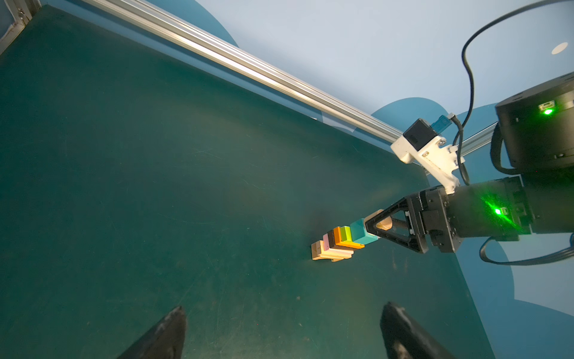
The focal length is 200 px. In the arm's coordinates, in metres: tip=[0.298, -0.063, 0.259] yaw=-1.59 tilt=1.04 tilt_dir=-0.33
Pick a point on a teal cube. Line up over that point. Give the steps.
Teal cube: at (361, 236)
Going straight down, the gripper lands at: (201, 316)
Error right in the image ≈ 0.209 m
Error up in the image ≈ 0.102 m
Image right, in the arm's axes = (cos(yaw), sin(yaw)) = (cos(-1.59), sin(-1.59)) = (-0.019, -1.000)
Image up, in the arm's axes = (-sin(yaw), cos(yaw)) = (1.000, -0.019)
Move = error right × image right + error up × image up = 0.209 × (-0.019, -1.000) + 0.102 × (1.000, -0.019) = (0.098, -0.211) m
New position = tip + move = (0.298, -0.063) + (0.098, -0.211) = (0.396, -0.274) m
Distance to move = √(0.098² + (-0.211)²) = 0.233 m
Lined up before the move (within 0.02 m)? 0.233 ≥ 0.02, so no
